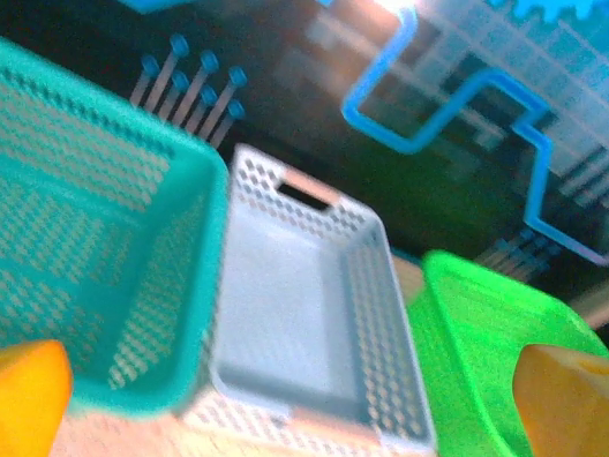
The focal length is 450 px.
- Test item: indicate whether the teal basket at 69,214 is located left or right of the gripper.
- Left.
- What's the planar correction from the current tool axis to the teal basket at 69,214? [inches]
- 8.1 in left / 5.0 in down.
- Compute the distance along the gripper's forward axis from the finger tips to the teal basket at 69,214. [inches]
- 11.6 in.
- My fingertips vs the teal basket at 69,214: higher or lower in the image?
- Lower.
